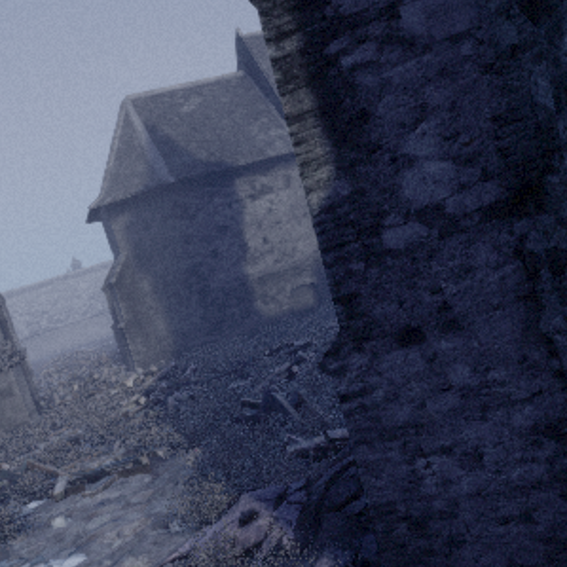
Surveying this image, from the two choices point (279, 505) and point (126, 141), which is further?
point (126, 141)

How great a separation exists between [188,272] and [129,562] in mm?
18349

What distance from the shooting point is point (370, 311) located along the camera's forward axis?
4352mm

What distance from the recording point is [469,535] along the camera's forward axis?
4.39 metres

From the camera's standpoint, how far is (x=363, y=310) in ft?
14.3

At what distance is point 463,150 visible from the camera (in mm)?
4072

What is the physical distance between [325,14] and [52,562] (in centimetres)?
742

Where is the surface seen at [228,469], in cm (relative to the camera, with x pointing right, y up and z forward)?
(-82, -276, 877)

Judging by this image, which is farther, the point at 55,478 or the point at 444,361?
the point at 55,478

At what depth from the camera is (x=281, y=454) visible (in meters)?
8.47

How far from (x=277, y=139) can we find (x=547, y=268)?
917 inches

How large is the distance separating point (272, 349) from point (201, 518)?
10.5 metres

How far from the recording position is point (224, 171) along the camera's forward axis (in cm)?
2542

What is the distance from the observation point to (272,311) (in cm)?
2580

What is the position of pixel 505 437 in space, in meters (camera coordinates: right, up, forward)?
(1.54, -1.08, 4.24)

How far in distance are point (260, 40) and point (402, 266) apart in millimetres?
27665

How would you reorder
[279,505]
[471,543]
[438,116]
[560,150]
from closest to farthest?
[560,150] < [438,116] < [471,543] < [279,505]

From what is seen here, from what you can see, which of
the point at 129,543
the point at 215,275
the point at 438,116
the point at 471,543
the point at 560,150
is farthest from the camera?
the point at 215,275

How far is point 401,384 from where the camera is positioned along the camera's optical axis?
14.4ft

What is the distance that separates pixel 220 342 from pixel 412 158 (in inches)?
835

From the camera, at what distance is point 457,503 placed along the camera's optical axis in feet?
14.4

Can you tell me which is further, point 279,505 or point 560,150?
point 279,505

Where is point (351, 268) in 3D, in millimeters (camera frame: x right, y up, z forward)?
(476, 94, 4352)
